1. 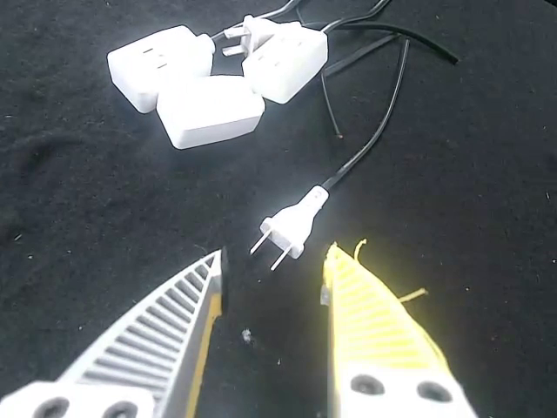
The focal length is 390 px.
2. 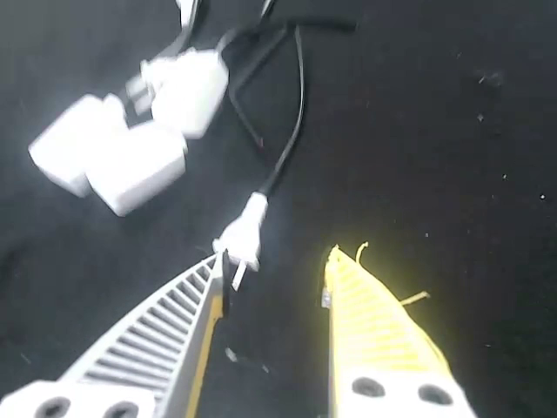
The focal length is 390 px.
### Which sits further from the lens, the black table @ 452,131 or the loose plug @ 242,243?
the black table

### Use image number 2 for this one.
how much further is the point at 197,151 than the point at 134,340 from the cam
163 millimeters

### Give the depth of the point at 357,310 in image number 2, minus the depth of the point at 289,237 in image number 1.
-88 millimeters

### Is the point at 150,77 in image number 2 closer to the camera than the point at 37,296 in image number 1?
no

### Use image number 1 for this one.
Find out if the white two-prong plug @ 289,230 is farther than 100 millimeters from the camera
yes

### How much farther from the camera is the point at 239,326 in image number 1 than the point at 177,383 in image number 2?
101 millimeters

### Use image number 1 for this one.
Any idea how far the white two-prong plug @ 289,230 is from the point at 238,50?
121 millimeters

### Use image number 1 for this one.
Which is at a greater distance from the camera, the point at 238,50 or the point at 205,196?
the point at 238,50

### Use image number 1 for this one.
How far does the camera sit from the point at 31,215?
184 millimeters

